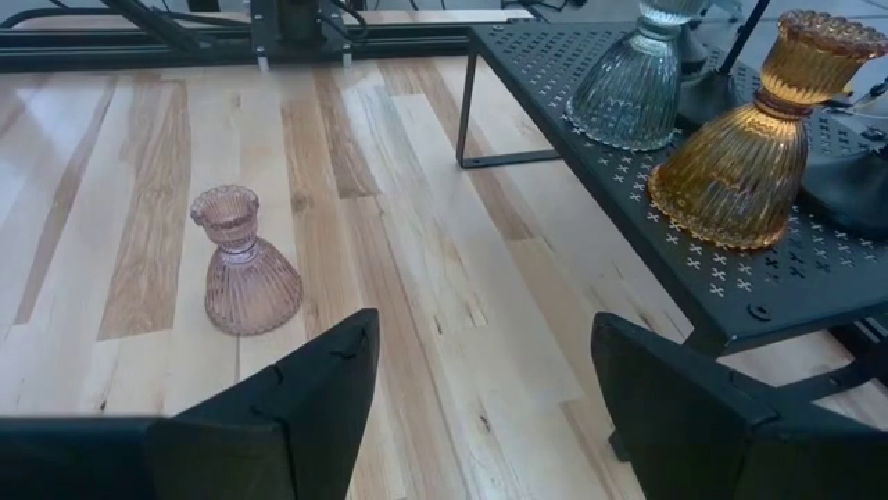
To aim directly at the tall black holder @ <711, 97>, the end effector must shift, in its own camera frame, up.
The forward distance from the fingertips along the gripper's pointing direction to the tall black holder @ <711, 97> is 0.214 m.
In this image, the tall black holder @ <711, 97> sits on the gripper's right.
